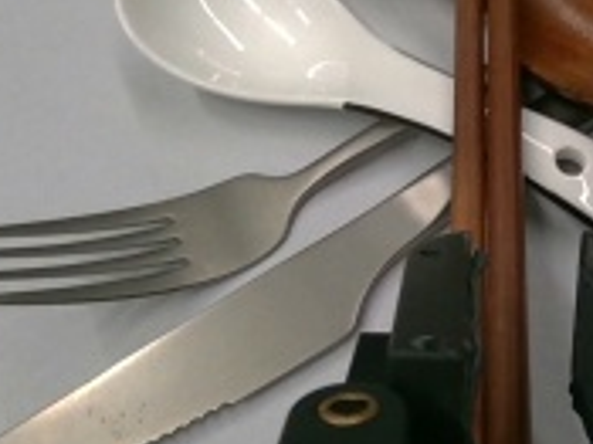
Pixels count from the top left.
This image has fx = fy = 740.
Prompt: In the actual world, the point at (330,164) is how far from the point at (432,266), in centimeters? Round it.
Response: 8 cm

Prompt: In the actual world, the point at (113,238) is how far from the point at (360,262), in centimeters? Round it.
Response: 5 cm

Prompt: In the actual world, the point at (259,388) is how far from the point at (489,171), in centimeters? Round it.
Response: 6 cm

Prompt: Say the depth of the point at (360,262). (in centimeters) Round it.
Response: Roughly 15 cm from the viewpoint.

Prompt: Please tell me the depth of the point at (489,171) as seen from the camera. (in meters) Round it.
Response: It's about 0.13 m away.

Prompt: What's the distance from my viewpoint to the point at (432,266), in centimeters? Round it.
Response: The depth is 9 cm.

